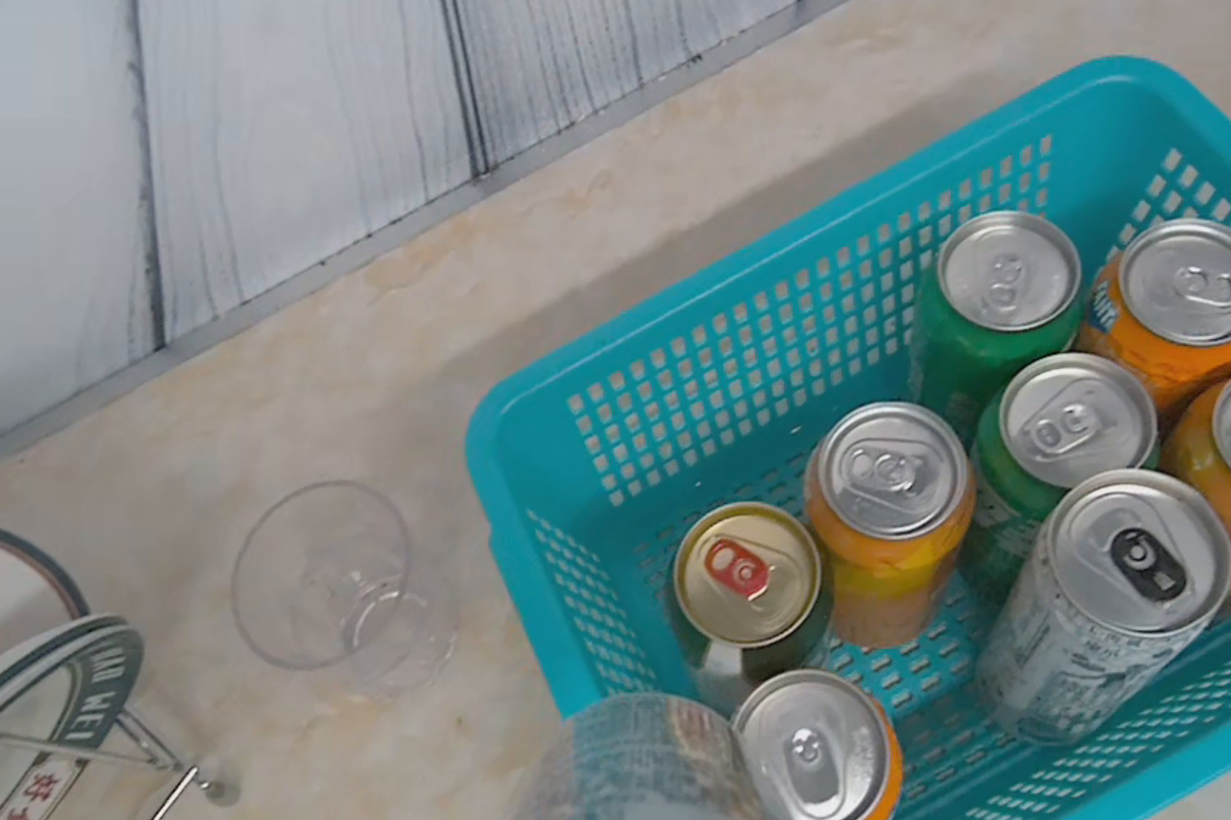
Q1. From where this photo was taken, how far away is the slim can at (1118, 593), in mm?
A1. 295

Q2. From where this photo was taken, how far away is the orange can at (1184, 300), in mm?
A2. 360

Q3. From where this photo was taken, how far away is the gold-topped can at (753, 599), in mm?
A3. 351

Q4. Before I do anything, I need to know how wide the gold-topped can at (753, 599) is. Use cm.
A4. 5.8

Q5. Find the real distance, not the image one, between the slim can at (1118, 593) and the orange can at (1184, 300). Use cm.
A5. 13.0

